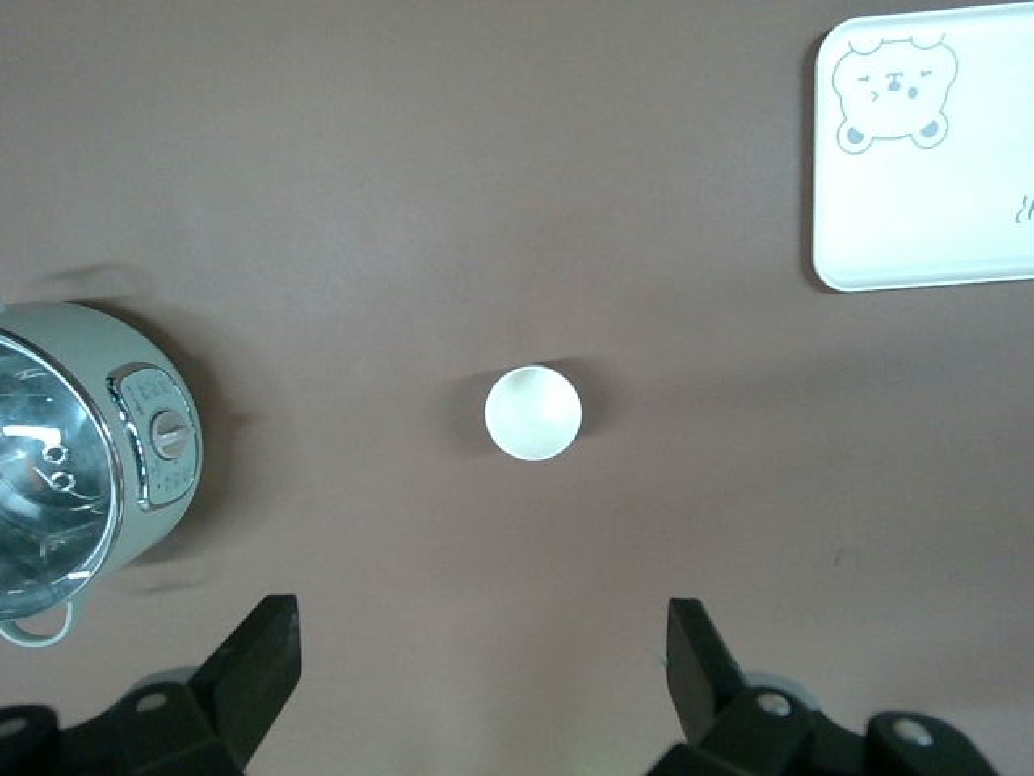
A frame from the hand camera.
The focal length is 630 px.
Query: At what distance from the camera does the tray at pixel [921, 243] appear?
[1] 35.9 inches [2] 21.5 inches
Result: 2
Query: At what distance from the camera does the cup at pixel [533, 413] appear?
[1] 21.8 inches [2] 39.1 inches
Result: 1
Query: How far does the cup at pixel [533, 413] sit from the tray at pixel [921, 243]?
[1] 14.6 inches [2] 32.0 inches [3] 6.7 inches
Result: 1
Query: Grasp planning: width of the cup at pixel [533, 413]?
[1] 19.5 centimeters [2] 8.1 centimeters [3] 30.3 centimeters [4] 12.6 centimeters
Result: 2
